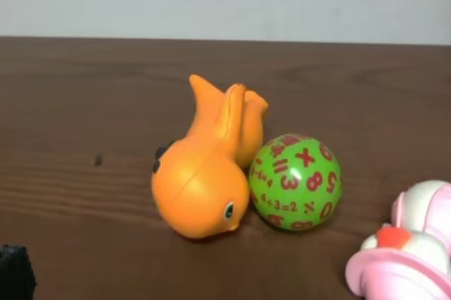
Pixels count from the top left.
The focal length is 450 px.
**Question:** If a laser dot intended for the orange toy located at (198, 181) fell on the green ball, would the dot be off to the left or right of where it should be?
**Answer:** right

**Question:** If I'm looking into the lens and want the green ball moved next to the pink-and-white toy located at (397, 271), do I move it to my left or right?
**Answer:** left

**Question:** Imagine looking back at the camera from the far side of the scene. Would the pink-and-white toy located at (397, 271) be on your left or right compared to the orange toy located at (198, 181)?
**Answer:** left

